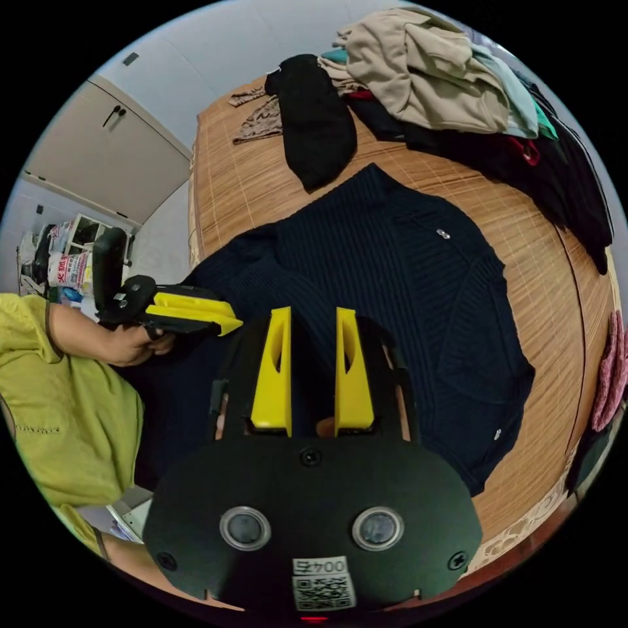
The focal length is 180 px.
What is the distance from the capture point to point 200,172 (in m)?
0.362

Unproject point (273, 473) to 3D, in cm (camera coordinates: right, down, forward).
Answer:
(-1.1, 4.5, 4.1)

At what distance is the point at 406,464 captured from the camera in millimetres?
41

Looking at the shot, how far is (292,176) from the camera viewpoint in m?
0.291

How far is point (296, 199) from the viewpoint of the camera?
273 mm

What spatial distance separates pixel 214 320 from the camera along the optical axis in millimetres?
200

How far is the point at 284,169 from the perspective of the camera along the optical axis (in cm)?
29.7

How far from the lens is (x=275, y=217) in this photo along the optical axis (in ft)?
0.892

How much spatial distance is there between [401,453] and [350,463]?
0.017 m

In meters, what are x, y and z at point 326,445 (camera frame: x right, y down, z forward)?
(0.005, 0.039, 0.048)

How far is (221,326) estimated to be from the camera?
20.2cm

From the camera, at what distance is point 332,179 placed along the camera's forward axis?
0.260 meters

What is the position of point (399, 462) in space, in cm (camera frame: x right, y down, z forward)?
(2.7, 4.5, 4.2)
